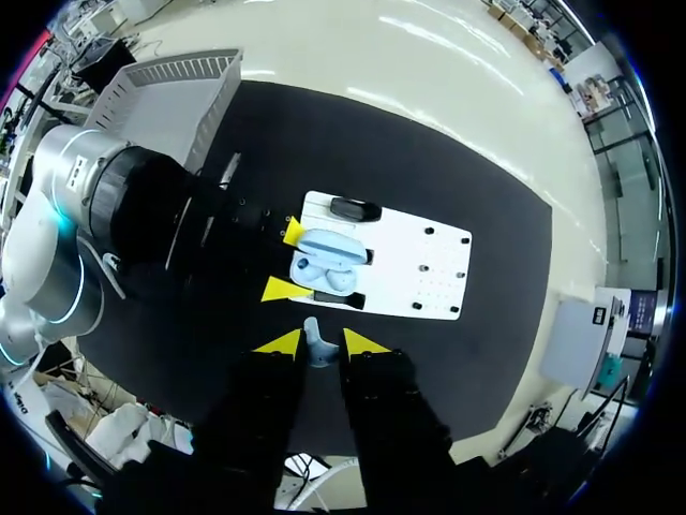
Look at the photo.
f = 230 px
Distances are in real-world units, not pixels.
Input: What's the length of the vector from the point at (458, 405) to the point at (466, 386)?
Output: 48 millimetres.
Input: Find the real distance, not the image one, between the point at (264, 146) and the point at (277, 189).
Output: 76 millimetres.
Input: So how far away from us is the point at (466, 386) in this picture?
Output: 348 millimetres.
